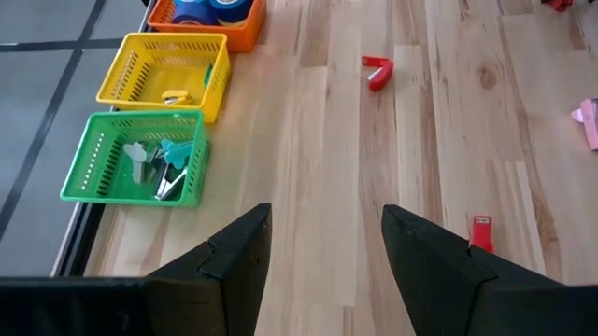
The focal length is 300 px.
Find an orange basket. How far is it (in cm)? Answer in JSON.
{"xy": [244, 34], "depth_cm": 40.3}
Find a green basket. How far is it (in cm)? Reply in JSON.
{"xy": [98, 183], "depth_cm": 37.2}
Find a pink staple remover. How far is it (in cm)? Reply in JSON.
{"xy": [584, 115], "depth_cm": 32.1}
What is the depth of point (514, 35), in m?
0.38
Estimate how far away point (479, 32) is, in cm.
39.4
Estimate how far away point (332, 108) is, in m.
0.39
